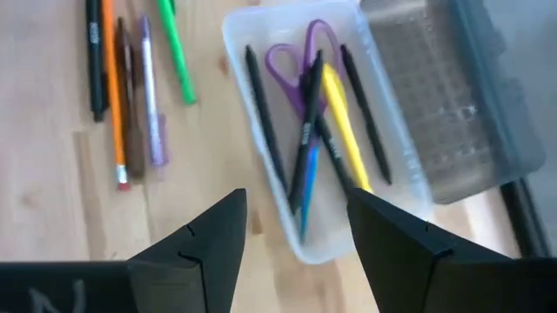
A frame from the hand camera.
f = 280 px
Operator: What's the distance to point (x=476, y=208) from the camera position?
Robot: About 301 millimeters.
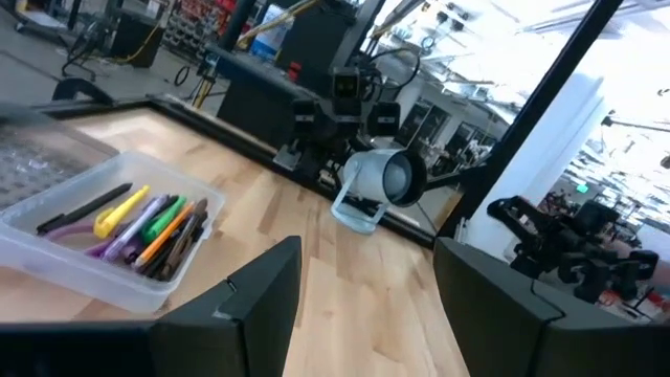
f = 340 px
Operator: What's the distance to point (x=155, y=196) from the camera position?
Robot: About 390 millimeters.
